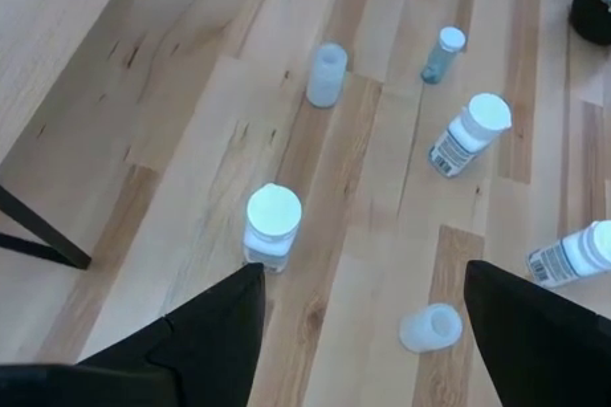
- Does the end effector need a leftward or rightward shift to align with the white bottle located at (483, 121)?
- Right.
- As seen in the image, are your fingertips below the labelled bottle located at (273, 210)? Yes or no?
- Yes.
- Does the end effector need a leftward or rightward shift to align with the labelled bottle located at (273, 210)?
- Left.
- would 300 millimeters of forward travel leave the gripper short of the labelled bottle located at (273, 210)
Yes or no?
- No.
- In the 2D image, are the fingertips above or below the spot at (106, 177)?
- Below.
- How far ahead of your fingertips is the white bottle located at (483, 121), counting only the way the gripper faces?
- ~27.6 centimeters.
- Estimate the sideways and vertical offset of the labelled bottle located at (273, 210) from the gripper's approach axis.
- Left 4.8 centimeters, then down 5.0 centimeters.
